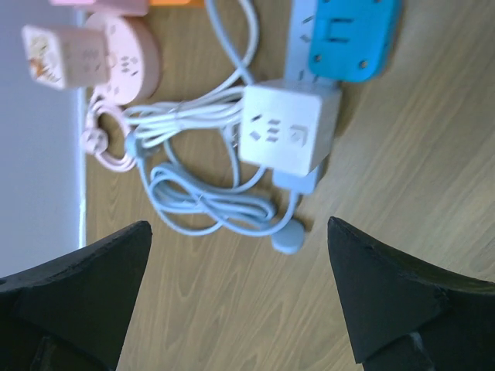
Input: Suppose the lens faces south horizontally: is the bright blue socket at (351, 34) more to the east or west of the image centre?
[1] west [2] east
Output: 1
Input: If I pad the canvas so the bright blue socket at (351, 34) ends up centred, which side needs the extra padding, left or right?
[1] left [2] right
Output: 2
